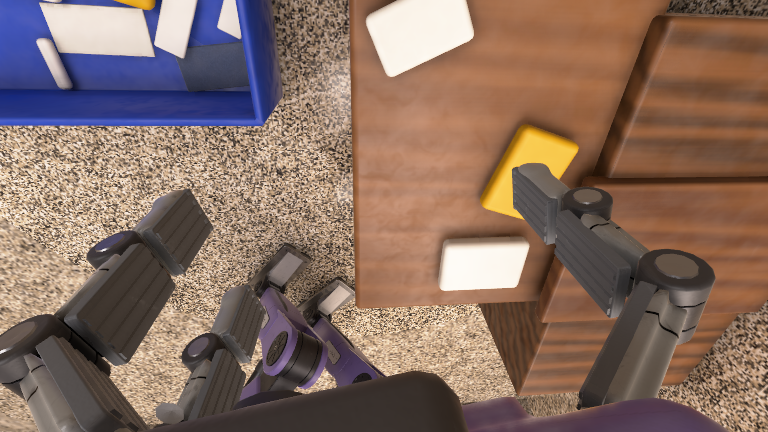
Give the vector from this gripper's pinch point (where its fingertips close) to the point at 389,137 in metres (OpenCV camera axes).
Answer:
(0.014, -0.108, 0.307)

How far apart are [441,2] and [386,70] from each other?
0.293 feet

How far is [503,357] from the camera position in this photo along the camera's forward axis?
0.85 m

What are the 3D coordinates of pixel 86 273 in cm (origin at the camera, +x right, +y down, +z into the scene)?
(-90.2, 17.4, 104.4)

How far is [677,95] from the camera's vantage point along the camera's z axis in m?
0.43

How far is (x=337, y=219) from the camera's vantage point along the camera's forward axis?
101.8cm

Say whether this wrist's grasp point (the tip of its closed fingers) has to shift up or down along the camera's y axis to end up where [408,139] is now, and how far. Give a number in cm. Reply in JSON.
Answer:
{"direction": "up", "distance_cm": 10.6}

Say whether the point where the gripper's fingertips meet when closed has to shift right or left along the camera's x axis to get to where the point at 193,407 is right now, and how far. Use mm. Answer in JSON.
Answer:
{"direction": "left", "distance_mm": 58}

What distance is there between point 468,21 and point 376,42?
0.341ft

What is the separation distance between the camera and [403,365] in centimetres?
142.2

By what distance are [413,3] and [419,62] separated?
0.06 m

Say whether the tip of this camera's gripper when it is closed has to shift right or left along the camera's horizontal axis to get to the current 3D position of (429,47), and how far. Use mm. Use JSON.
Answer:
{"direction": "right", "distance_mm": 58}

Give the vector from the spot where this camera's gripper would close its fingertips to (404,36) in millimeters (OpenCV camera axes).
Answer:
(29, -202, 228)

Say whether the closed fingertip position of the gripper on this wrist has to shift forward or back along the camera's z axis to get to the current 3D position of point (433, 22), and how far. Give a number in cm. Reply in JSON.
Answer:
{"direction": "forward", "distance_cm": 22.3}

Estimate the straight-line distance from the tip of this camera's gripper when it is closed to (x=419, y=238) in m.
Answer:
0.41

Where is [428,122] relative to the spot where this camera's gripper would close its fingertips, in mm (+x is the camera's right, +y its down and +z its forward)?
(65, -127, 301)

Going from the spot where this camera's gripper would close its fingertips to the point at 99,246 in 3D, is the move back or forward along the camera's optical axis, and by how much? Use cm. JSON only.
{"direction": "back", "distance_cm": 4.6}

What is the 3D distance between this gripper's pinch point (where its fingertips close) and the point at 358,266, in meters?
0.43

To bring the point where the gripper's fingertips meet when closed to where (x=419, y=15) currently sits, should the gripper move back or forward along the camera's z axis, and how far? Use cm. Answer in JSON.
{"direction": "forward", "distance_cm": 21.9}

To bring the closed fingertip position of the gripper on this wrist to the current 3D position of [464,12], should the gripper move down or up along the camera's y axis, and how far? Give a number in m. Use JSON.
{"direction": "up", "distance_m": 0.225}
